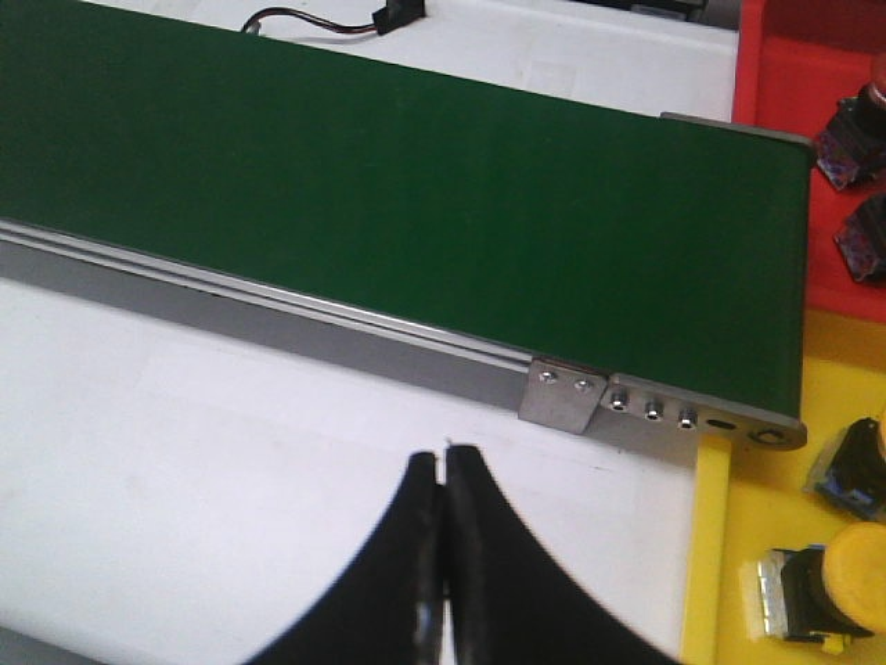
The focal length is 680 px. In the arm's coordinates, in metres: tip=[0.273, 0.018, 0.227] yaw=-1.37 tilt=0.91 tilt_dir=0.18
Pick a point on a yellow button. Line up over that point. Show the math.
Yellow button: pixel (853, 567)
Spot straight below the gripper: (450, 624)
Offset right in the picture ≈ 0.143 m
Offset up in the picture ≈ 0.015 m
Picture right, in the arm's axes = (cos(yaw), sin(yaw)) = (cos(-1.37), sin(-1.37)) = (0.199, -0.980)
Picture up, in the arm's axes = (-sin(yaw), cos(yaw)) = (0.980, 0.199)
Move = offset right × picture right + offset up × picture up = 0.143 × (0.199, -0.980) + 0.015 × (0.980, 0.199) = (0.043, -0.137) m
Goal = tip + move = (0.273, 0.018) + (0.043, -0.137) = (0.316, -0.119) m
Length of the move = √(0.043² + (-0.137)²) = 0.144 m
Lined up already (within 0.02 m)? 0.144 ≥ 0.02, so no
